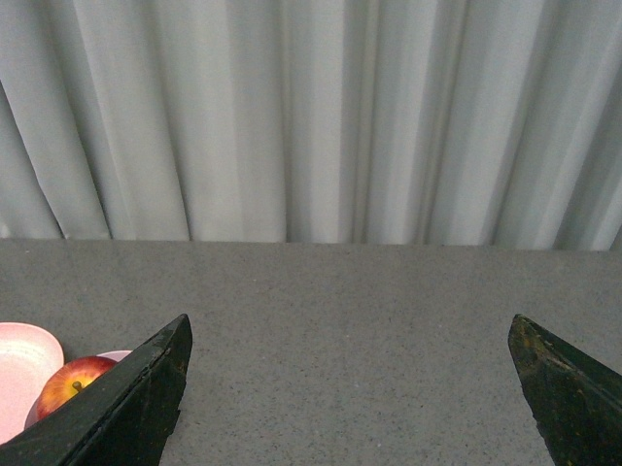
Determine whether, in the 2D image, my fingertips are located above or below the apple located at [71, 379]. In the 2D image, the fingertips are above the apple located at [71, 379].
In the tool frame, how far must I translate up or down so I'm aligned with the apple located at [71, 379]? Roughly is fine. It's 20 cm down.
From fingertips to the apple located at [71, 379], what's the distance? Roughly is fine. The apple located at [71, 379] is 33 cm away.
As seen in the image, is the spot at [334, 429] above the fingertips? No.
